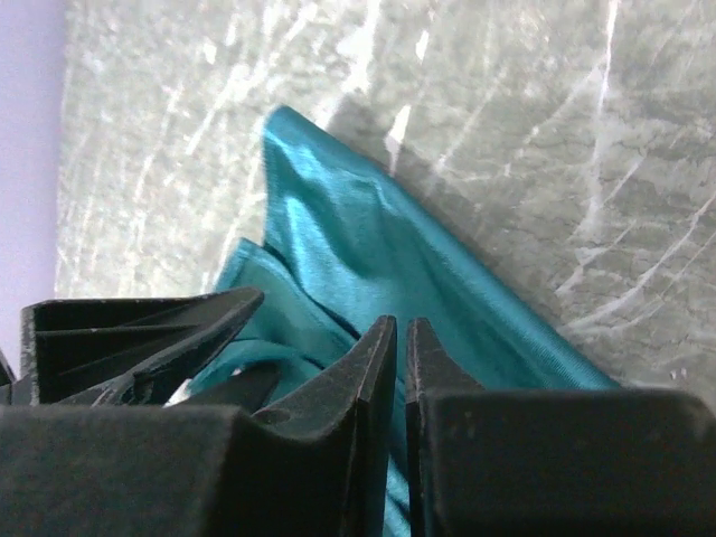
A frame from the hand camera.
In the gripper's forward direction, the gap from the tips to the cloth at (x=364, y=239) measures 0.065 m.
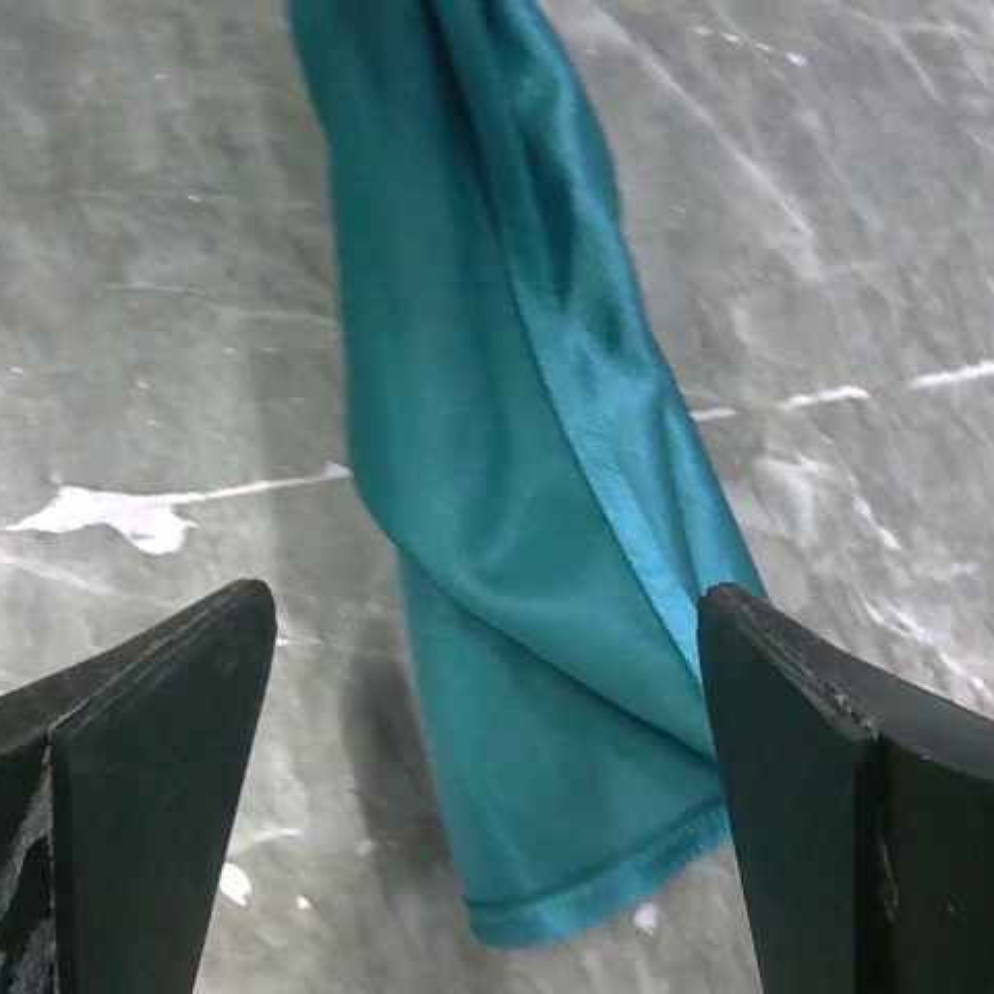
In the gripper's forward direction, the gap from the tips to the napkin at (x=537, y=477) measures 0.043 m.
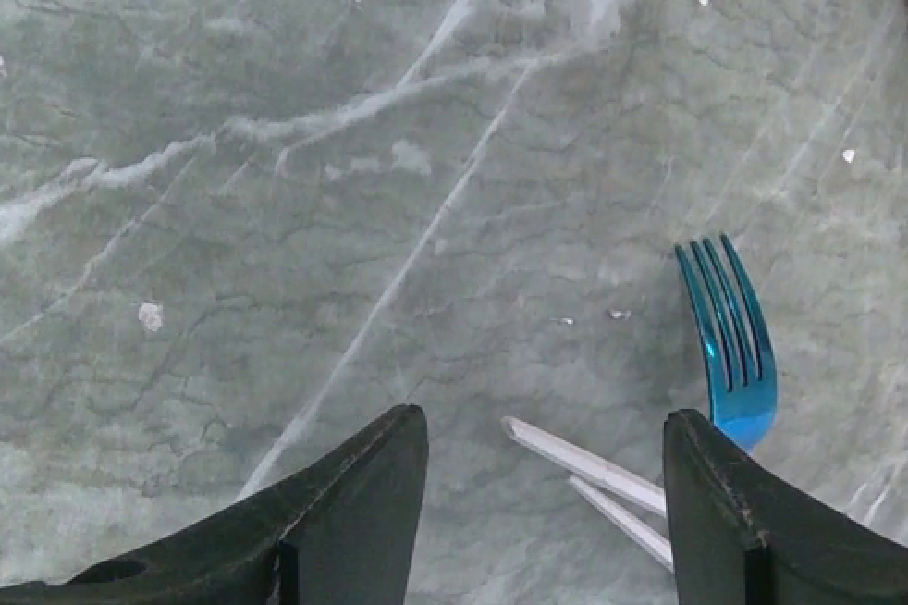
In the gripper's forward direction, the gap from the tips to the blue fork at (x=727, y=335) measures 0.046 m.
